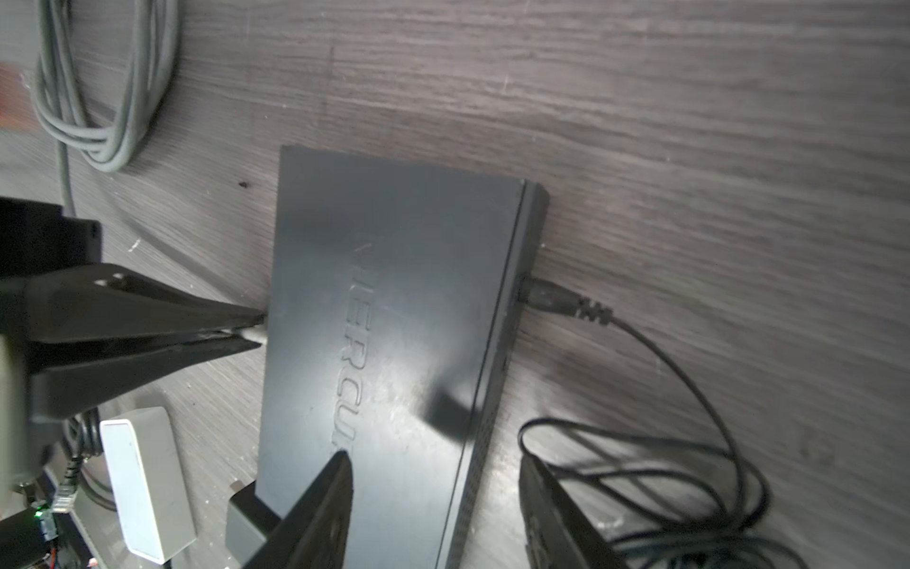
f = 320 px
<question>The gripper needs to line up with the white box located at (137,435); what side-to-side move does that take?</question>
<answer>The lateral move that lines the hand up with the white box is 21.8 cm left.</answer>
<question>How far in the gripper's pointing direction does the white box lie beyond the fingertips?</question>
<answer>Looking down the gripper's axis, the fingertips are behind the white box by 10.5 cm.</answer>
